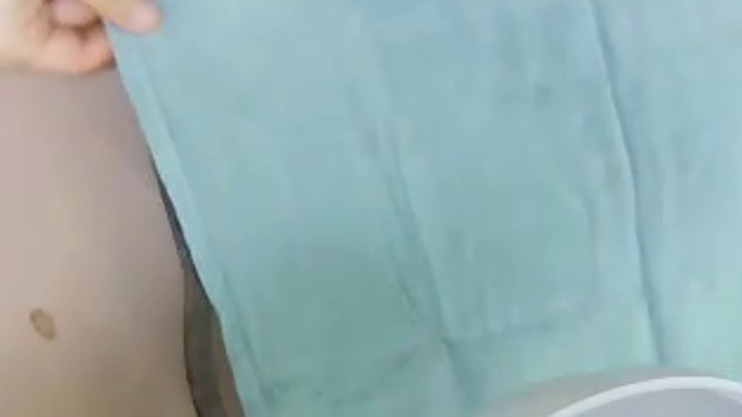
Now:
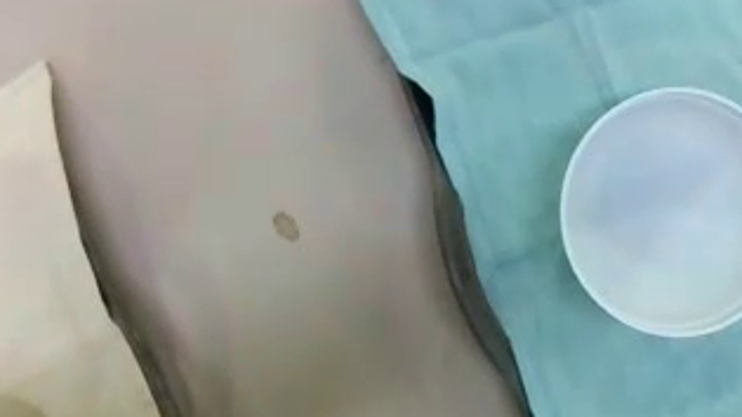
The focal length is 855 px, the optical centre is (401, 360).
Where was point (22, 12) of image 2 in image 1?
out of view
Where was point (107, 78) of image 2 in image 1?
out of view
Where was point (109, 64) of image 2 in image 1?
out of view
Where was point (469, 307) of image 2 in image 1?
out of view
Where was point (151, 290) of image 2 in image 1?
out of view
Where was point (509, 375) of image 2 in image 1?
out of view
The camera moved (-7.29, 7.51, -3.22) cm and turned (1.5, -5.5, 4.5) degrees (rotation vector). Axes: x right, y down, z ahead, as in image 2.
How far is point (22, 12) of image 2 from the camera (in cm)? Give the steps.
Same point in image 1: out of view, so can't triangulate
Depth by eye ≈ 40.8 cm
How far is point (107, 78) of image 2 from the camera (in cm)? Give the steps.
Same point in image 1: out of view, so can't triangulate
Depth by eye ≈ 41.5 cm
